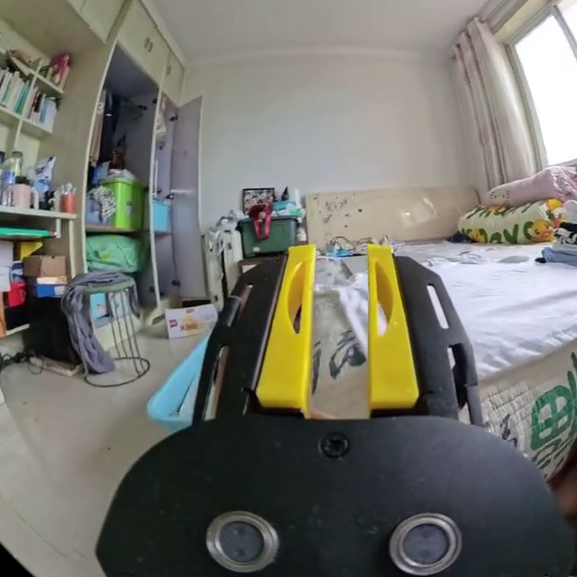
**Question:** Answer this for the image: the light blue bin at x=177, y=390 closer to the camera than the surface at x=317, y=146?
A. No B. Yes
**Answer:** B.

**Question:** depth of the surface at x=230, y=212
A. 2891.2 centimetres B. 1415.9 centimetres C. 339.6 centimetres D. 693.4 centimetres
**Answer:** C.

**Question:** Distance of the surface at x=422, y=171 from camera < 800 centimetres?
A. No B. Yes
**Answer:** B.

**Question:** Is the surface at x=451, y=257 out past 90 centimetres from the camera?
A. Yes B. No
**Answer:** A.

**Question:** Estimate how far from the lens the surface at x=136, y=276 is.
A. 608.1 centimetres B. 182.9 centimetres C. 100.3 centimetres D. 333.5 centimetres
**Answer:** D.

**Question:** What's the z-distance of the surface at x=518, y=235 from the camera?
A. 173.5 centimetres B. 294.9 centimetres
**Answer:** A.

